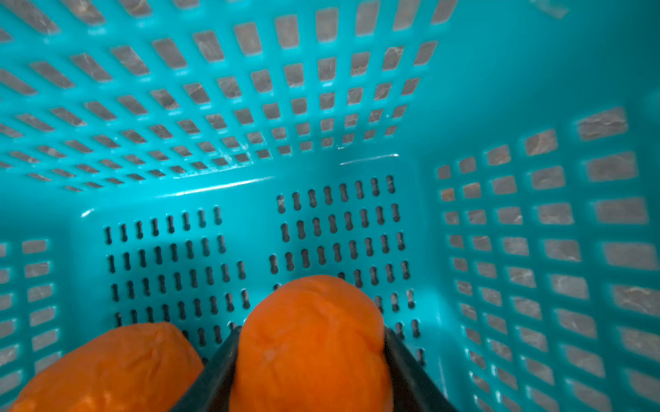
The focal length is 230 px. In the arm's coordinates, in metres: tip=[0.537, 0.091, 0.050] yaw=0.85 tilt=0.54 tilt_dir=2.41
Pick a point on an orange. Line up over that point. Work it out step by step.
Orange: pixel (289, 358)
Where the gripper would land: (320, 337)
Error right in the picture ~ -0.010 m
Error up in the picture ~ 0.006 m, after correcting for the viewing angle (in raw pixels, the point is below the landing spot)
Picture right, in the arm's axes = (cos(yaw), sin(yaw)) = (cos(0.85), sin(0.85)) = (0.660, 0.751)
Picture up, in the arm's axes = (-sin(yaw), cos(yaw)) = (-0.751, 0.660)
Move = error right * picture right + error up * picture up = -0.010 * (0.660, 0.751) + 0.006 * (-0.751, 0.660) = (-0.011, -0.004) m
Target = tip + move = (0.537, 0.091) + (-0.011, -0.004) = (0.526, 0.087) m
Distance to move = sqrt((-0.011)**2 + (-0.004)**2) = 0.012 m
Already lined up (within 0.02 m)? 0.012 < 0.02, so yes
